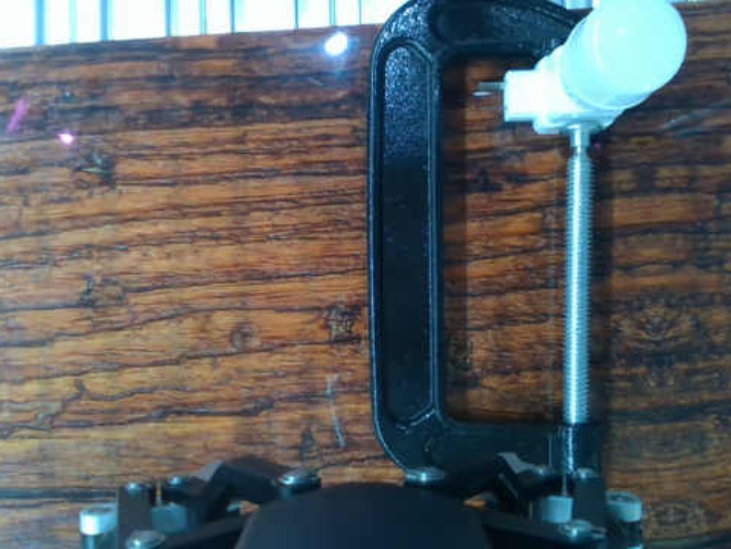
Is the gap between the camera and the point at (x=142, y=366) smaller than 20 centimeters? no
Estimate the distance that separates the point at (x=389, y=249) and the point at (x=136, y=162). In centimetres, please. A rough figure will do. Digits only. 16
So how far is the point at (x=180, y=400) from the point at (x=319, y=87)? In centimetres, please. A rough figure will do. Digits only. 21
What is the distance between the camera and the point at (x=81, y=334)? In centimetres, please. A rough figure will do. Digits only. 42
